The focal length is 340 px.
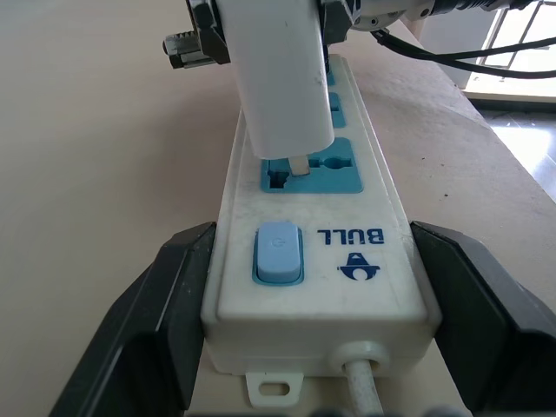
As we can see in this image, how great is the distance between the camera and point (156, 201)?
154 mm

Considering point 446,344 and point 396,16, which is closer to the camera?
point 446,344

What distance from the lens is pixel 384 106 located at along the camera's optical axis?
0.767 feet

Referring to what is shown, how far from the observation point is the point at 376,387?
94 millimetres

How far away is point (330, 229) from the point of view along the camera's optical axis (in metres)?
0.096

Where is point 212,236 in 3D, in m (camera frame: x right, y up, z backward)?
(-0.018, -0.007, -0.094)

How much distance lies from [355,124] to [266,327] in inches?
3.83

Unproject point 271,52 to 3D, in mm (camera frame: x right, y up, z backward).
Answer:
(-2, 37, -80)

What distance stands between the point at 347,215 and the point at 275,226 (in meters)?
0.023

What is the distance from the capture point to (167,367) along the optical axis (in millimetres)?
63

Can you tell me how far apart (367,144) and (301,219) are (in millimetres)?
51

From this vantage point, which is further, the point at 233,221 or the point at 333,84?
the point at 333,84

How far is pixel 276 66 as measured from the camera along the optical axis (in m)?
0.081

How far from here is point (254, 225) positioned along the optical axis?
98 millimetres

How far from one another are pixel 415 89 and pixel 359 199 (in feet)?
0.623

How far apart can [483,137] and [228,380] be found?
8.05 inches

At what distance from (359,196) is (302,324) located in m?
0.047

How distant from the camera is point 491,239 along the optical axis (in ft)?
0.474

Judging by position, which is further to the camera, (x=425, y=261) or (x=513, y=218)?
(x=513, y=218)

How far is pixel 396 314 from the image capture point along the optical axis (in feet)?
0.251

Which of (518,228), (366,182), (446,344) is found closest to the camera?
(446,344)

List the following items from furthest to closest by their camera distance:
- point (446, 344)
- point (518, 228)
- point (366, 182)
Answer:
point (518, 228) > point (366, 182) > point (446, 344)

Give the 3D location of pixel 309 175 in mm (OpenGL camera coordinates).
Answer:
(11, 11, -115)
